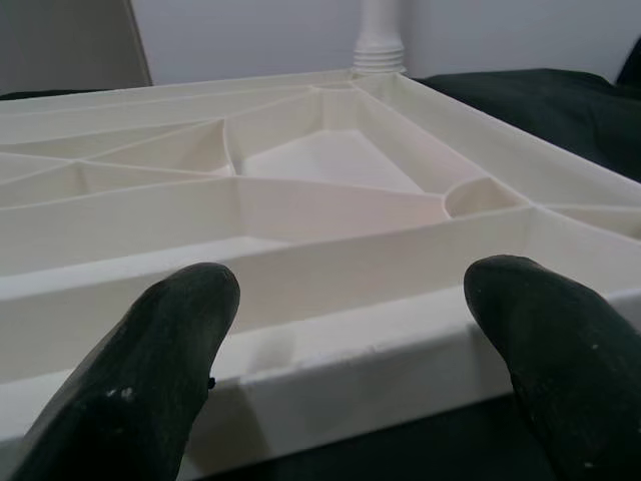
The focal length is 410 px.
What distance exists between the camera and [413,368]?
0.11m

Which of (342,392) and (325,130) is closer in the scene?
(342,392)

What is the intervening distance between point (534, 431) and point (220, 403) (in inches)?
2.59

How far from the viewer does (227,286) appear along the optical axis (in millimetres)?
95

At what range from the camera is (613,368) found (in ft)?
0.20

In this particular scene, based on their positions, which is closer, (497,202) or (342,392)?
(342,392)

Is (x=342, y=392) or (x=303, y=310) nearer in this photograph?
(x=342, y=392)

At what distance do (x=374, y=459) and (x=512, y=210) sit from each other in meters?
0.10

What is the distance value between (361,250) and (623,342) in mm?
84

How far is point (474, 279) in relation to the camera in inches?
3.79

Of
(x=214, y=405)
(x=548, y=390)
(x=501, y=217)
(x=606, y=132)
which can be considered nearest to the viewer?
(x=548, y=390)

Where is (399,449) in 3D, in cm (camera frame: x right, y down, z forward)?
(2.2, 6.1, 11.5)

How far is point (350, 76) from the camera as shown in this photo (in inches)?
16.65

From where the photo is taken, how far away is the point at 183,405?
7.0 centimetres

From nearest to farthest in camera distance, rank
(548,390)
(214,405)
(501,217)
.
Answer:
(548,390), (214,405), (501,217)

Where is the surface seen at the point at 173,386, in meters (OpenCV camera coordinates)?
(-0.024, 0.025, 0.067)

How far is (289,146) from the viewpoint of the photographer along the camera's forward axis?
0.32 meters

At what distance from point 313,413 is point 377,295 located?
0.05 m

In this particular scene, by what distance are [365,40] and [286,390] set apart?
391 mm

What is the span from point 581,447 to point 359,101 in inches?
12.30

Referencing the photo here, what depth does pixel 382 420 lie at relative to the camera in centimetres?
11.6

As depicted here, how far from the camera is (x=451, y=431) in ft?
0.39

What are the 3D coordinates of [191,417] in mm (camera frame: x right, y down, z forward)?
(-23, 33, 73)
